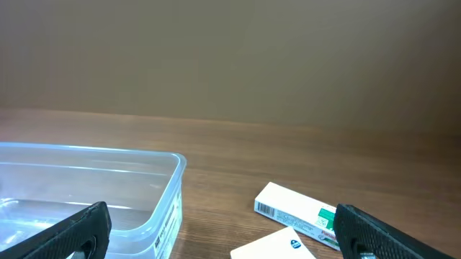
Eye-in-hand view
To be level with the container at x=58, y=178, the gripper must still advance 8 inches.
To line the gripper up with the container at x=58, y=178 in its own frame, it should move 10 inches to the left and 5 inches down.
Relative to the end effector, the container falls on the left.
